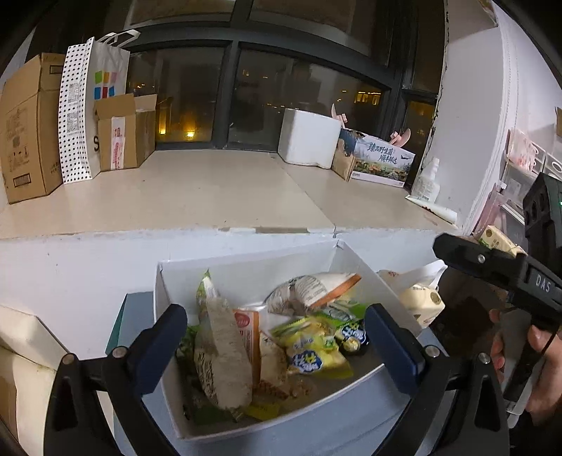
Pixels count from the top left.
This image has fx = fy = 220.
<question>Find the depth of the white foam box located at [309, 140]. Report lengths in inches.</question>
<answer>24.6</answer>
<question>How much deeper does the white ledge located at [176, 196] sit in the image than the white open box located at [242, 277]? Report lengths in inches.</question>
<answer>2.5</answer>
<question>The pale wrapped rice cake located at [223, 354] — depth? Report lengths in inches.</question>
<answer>8.0</answer>
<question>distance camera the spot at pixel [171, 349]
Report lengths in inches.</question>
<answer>3.3</answer>
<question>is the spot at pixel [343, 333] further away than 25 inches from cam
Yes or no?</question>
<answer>no</answer>
